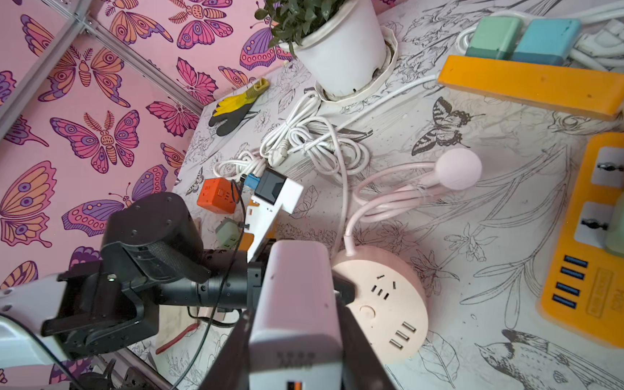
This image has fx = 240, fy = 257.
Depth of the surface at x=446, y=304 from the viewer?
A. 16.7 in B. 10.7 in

B

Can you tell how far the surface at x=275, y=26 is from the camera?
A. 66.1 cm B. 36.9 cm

B

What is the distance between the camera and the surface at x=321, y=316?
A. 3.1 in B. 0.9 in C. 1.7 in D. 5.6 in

A

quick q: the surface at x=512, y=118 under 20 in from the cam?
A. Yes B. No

A

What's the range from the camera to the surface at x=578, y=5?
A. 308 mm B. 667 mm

A

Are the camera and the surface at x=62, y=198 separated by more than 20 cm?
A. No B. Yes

B

